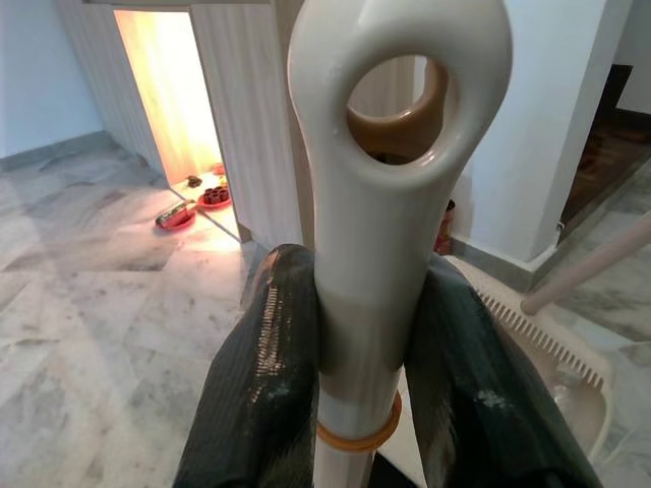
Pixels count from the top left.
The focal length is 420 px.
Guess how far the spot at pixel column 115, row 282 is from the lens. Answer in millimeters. 1320 millimeters
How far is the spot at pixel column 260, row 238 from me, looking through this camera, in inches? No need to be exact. 53 inches
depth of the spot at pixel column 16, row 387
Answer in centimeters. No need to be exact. 101 centimeters
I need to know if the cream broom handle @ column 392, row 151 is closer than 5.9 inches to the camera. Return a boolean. true
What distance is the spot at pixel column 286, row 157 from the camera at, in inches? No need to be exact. 39 inches
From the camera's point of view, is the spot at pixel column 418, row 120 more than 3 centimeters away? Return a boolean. true
